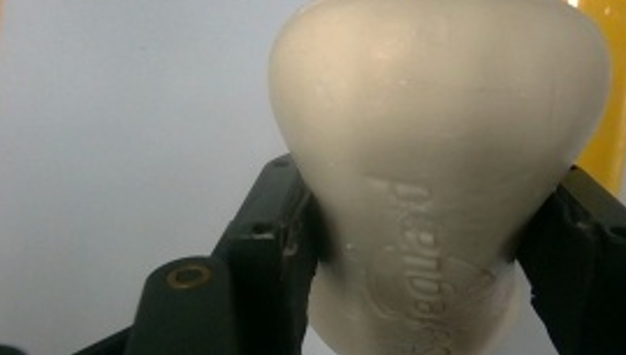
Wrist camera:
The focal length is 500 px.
- What's the range from the camera to the point at (258, 128) in cm?
- About 21.4 centimeters
- Give the depth of the point at (42, 151) relative to the camera. (in cm)
- About 22.0 centimeters
- Of the two, the point at (103, 12) and the point at (620, 319), which is closest to the camera?
- The point at (620, 319)
